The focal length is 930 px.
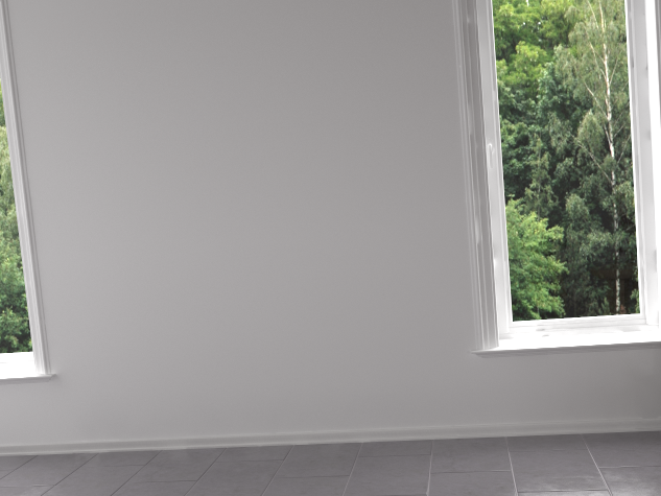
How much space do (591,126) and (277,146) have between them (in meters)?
1.35

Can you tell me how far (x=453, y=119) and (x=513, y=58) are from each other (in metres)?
0.46

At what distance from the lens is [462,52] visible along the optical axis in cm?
386

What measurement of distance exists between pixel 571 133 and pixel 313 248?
1.22 metres

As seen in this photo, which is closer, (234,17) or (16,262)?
(234,17)

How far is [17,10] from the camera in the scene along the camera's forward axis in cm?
411

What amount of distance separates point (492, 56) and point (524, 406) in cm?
151

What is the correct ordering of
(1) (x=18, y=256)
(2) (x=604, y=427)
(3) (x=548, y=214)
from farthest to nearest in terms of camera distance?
(1) (x=18, y=256) → (3) (x=548, y=214) → (2) (x=604, y=427)

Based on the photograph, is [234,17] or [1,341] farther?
[1,341]

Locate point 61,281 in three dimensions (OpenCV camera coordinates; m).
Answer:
(-1.23, 0.15, 4.16)

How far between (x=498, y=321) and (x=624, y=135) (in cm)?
95

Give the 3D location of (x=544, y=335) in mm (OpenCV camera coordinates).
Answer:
(942, 389, 4126)

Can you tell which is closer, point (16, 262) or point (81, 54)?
point (81, 54)

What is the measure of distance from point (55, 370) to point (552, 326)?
2.26 meters

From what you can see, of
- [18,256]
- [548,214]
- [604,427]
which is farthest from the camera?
[18,256]

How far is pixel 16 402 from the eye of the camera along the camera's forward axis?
4.23m

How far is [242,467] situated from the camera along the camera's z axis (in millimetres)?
3749

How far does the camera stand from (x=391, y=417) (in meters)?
4.00

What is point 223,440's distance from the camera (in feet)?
13.4

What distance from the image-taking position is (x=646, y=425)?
152 inches

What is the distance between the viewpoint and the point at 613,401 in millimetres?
3871

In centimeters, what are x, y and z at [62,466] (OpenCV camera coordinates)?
(-118, 96, 398)

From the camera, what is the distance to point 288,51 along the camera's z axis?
3.96 m
